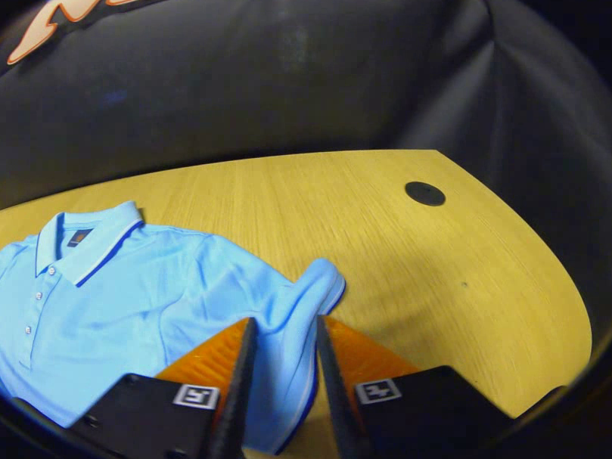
Input: Compare the depth of the spot at pixel <280, 66> and the spot at pixel <177, 256>. Which is farther?
A: the spot at pixel <280, 66>
B: the spot at pixel <177, 256>
Output: A
Input: Camera-to-spot at pixel <358, 265> range?
A: 0.09 metres
B: 0.18 metres
Output: B
Input: For my depth test, please say which of the spot at pixel <431, 161> and the spot at pixel <332, 52> is the farther object.
A: the spot at pixel <332, 52>
B: the spot at pixel <431, 161>
Output: B
